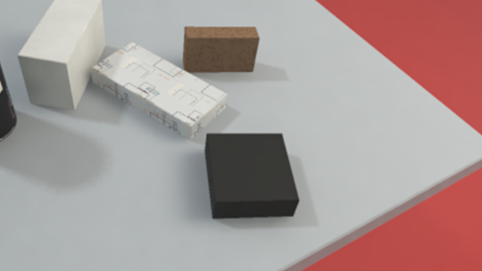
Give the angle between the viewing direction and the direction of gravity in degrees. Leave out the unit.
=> 45
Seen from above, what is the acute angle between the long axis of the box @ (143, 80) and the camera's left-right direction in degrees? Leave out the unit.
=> 33
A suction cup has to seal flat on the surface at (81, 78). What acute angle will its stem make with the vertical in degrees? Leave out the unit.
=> 90
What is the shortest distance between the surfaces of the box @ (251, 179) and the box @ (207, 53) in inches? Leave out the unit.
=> 5
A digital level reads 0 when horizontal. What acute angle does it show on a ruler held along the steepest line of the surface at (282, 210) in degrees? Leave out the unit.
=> 90
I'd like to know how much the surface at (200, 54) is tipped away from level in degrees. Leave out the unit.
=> 90
